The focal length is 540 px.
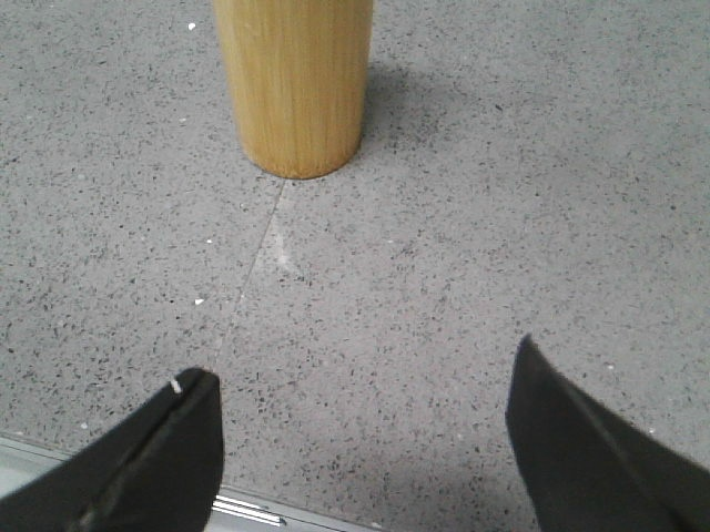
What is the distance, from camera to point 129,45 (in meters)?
0.40

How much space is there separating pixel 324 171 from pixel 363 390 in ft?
0.45

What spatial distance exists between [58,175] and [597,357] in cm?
32.8

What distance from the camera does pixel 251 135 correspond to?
321 millimetres

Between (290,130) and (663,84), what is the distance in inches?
11.00

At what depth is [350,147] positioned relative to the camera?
1.117 feet

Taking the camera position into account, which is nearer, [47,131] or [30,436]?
[30,436]

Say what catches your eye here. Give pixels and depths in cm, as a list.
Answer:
- wooden cup [293, 83]: 27.5 cm

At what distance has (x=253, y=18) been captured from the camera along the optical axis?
24.6cm

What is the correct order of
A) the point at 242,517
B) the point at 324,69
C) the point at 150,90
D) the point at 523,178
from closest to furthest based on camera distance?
the point at 242,517
the point at 324,69
the point at 523,178
the point at 150,90

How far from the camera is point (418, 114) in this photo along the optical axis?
37.3 centimetres

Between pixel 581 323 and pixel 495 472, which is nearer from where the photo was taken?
pixel 495 472

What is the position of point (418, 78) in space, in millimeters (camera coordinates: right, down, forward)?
(48, -125, 391)

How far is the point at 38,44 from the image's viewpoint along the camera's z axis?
1.289 ft

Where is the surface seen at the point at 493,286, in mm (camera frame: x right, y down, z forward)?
(80, 19, 308)

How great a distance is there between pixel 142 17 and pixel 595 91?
335mm

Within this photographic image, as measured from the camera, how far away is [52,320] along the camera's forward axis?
28.9 centimetres

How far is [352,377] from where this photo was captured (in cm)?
27.9
